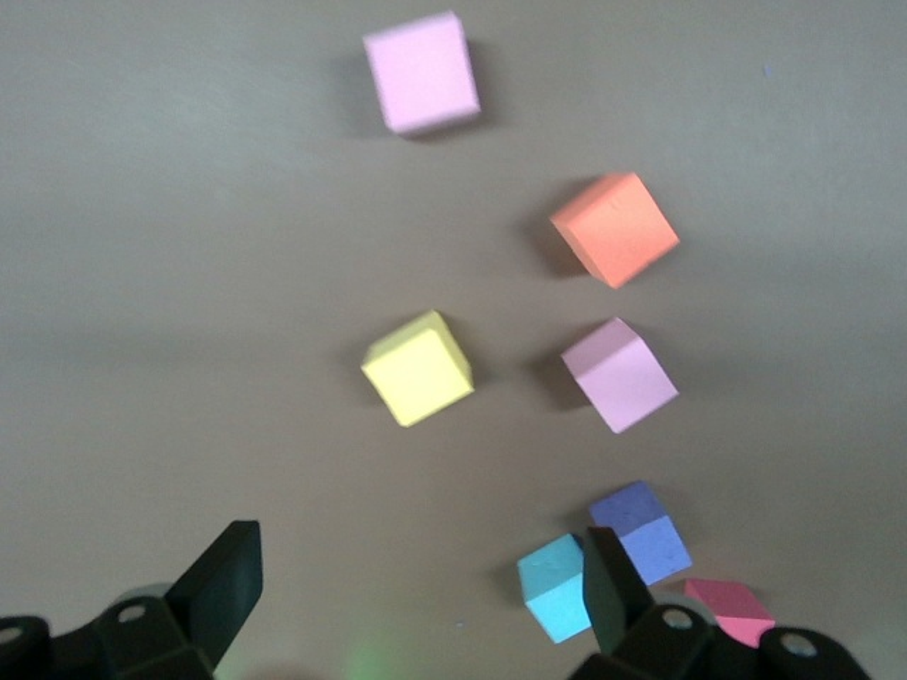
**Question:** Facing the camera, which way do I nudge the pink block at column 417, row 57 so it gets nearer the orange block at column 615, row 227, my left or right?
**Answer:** left

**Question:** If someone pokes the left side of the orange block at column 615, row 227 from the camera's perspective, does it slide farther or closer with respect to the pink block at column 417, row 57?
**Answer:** farther

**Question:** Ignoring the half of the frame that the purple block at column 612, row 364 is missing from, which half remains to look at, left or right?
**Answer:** right

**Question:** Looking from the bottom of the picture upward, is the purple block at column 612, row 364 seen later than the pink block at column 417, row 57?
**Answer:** no

